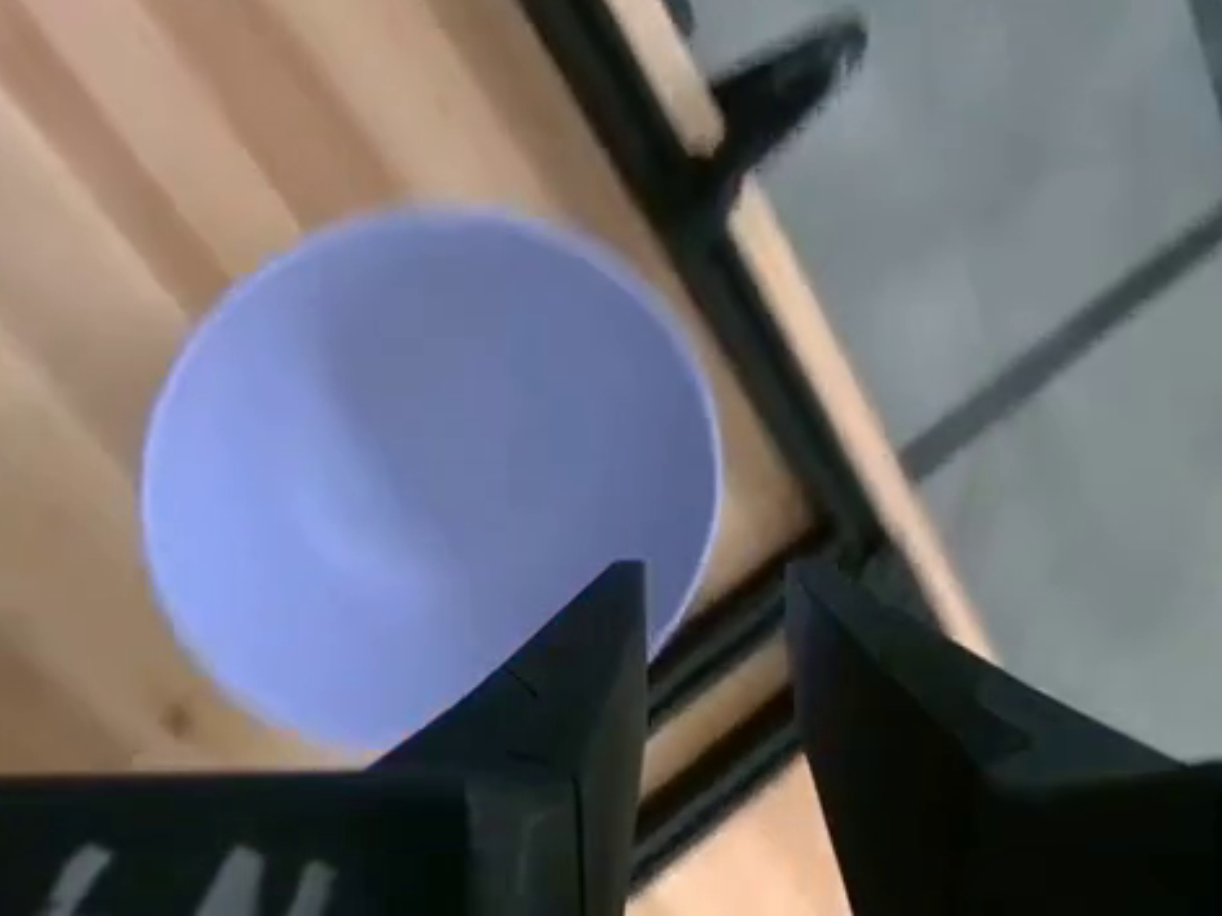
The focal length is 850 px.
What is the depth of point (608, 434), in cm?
26.0
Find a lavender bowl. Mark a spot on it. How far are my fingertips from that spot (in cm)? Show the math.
Where the fingertips would meet: at (729, 594), depth ≈ 10.9 cm
Lavender bowl: at (424, 476), depth ≈ 27.6 cm
Forward = object depth − fingertip depth = 27.6 − 10.9 = 16.7 cm
Right of the fingertips ≈ -8.3 cm
Down from the fingertips ≈ -1.0 cm
Straight-line distance = √(forward² + right² + down²) = √(16.7² + (-8.3)² + (-1.0)²) = 18.7 cm
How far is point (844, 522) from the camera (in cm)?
33.4
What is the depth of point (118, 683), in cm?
27.5
